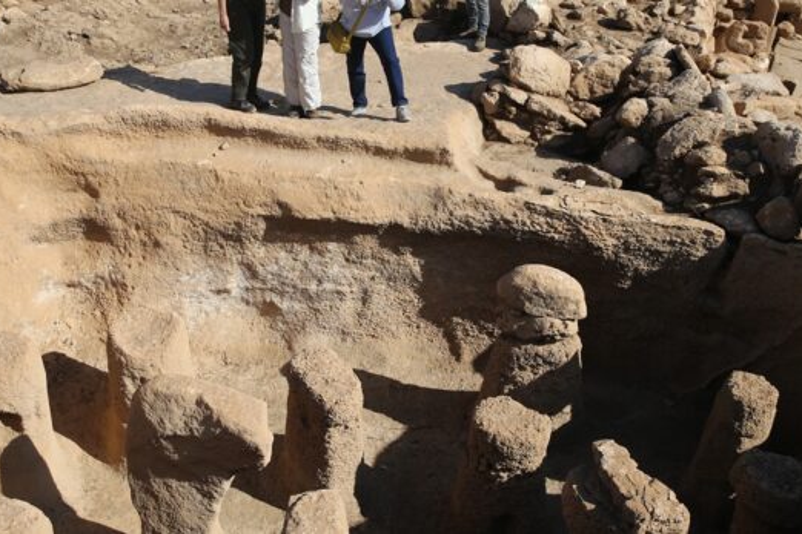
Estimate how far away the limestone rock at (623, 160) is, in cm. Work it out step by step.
Endpoints: (606, 172), (640, 142)
Physical size ≈ 27.1 cm
Size in the image = √((640 - 606)² + (172 - 142)²) = 45 px
Focal length ≈ 1010 px
Distance = focal length × physical size / size in the image = 1010 × 27.1 / 45 = 608.2 cm
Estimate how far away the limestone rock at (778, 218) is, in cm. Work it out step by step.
Endpoints: (755, 218), (799, 218)
Physical size ≈ 23.1 cm
Size in the image = 799 - 755 = 44 px
Distance = focal length × physical size / size in the image = 1010 × 23.1 / 44 = 530.2 cm
